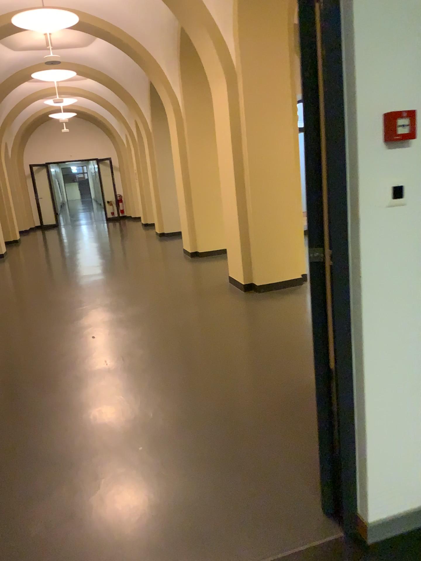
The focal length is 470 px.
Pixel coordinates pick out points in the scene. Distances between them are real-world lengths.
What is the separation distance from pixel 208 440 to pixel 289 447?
44cm

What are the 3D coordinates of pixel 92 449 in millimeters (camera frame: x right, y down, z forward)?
(-640, 954, 2543)

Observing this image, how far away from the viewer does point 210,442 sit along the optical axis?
8.22 feet

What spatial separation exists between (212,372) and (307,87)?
2284 mm

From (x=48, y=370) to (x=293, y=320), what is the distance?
85.2 inches

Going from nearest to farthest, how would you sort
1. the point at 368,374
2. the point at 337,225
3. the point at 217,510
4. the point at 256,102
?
the point at 337,225, the point at 368,374, the point at 217,510, the point at 256,102

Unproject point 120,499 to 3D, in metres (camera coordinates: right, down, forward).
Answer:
(-0.40, 1.03, 2.12)

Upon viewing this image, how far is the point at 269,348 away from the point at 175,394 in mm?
948

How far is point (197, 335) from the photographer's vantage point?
4168 mm

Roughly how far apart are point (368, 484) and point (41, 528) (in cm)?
137

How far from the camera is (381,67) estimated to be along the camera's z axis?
4.66 feet

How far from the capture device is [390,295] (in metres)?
1.54

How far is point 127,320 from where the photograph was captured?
4770 mm

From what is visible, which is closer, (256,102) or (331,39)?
(331,39)

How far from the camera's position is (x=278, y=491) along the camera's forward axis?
6.82 ft

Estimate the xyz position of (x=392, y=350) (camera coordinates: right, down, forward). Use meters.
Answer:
(0.62, 0.26, 1.58)

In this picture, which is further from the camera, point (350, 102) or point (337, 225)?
point (337, 225)

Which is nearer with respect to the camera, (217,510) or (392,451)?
(392,451)

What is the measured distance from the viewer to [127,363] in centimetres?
367

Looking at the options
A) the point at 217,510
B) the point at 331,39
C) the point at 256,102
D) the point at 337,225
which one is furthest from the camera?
the point at 256,102

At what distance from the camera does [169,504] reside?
6.78 ft

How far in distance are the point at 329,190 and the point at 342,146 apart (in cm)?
15

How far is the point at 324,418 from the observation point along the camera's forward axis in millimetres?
1801
